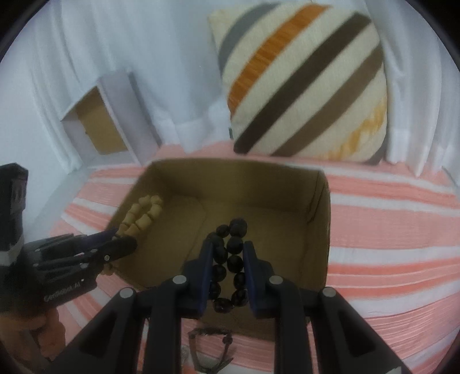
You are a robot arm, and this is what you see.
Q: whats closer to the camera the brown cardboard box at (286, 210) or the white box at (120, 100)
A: That's the brown cardboard box.
